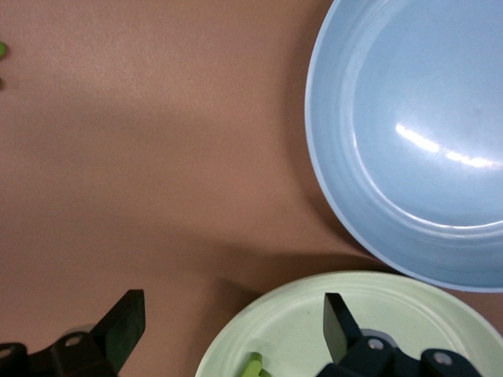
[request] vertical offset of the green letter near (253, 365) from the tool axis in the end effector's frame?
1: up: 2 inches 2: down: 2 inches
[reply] 2
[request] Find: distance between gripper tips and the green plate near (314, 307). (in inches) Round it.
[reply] 2 inches
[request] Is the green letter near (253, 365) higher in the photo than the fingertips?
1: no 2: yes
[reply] 1
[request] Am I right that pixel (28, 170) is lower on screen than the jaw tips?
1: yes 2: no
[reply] 2
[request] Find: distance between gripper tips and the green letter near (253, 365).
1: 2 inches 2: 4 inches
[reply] 1
